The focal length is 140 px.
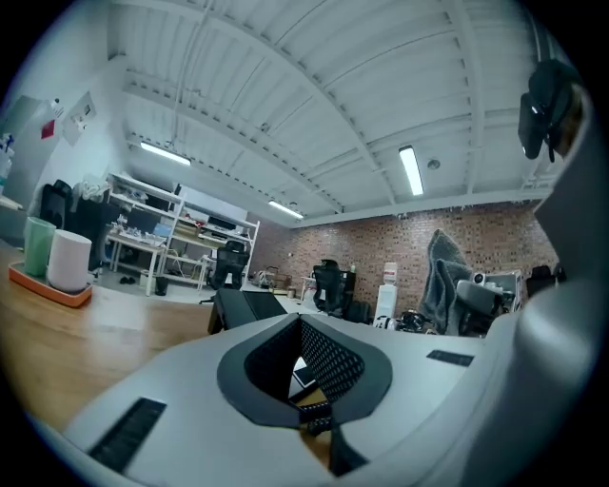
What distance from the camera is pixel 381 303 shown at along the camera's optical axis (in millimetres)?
2511

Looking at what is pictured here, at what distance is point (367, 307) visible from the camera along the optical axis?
2778mm

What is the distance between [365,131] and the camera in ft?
5.654

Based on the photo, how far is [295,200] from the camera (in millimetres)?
4187

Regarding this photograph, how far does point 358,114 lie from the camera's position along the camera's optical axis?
1499 mm

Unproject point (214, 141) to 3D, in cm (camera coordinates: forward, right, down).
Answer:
(223.9, -176.3, -201.4)

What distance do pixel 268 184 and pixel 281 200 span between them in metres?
0.767

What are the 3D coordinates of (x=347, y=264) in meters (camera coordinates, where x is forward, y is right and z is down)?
(3.498, 1.117, 0.571)

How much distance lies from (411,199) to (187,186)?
587.3 centimetres

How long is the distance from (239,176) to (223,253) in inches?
96.14

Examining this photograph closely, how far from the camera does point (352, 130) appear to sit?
165.0 cm

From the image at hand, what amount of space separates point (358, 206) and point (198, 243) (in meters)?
4.022

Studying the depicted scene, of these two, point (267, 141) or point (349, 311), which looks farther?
point (349, 311)

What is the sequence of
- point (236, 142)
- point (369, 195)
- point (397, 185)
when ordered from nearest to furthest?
point (236, 142) → point (397, 185) → point (369, 195)

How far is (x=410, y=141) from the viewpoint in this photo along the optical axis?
1.596m

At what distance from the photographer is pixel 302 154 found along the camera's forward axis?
8.123 feet

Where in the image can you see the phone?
[303,378]

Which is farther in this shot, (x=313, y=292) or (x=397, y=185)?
(x=313, y=292)
